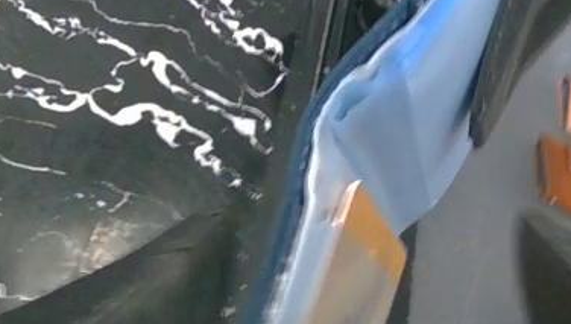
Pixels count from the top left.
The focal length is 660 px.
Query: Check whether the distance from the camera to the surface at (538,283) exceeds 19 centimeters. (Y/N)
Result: N
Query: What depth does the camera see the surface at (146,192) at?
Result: About 44.3 centimeters from the camera.
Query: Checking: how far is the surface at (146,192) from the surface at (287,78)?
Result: approx 15.8 centimeters
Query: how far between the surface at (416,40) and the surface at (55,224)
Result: They're about 33.6 centimeters apart.
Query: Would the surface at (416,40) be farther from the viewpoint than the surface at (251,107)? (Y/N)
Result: N
